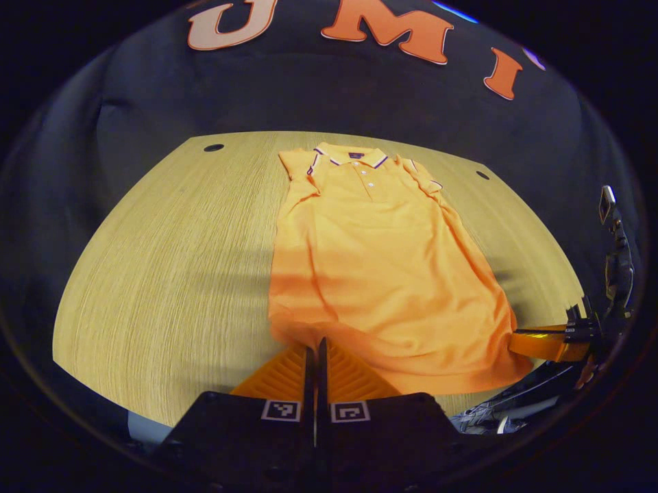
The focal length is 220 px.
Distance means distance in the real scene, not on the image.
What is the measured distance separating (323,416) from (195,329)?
0.178m

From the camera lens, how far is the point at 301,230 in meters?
0.285

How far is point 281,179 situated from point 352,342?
33.3 cm

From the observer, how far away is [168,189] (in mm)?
340

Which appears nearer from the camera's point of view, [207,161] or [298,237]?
[298,237]

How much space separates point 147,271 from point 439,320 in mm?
363

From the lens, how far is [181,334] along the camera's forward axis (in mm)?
170

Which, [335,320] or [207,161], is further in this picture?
[207,161]

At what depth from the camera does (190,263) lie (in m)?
0.232

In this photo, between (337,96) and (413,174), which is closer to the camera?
(413,174)

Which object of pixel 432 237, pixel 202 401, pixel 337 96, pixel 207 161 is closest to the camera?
pixel 202 401

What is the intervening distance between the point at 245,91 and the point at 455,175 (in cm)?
66.5

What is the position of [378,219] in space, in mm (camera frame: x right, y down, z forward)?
(75, -46, 320)

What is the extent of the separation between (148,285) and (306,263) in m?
0.205

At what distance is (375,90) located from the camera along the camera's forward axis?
18.81 inches

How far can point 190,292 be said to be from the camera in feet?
0.676

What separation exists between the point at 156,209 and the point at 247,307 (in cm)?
27.9

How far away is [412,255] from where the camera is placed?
27.6 centimetres

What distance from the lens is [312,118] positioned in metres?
0.567

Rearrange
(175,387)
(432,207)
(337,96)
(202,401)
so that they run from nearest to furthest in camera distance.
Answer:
(202,401)
(175,387)
(432,207)
(337,96)

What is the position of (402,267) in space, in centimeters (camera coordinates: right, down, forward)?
(9.2, 2.9, 26.0)

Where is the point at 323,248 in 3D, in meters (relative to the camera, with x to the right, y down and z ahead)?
(-0.006, 0.002, 0.268)

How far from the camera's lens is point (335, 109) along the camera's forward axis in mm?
541
